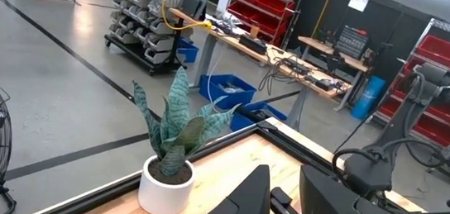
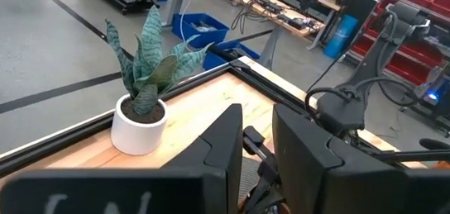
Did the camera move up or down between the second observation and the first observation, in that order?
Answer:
up
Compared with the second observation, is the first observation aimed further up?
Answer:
yes
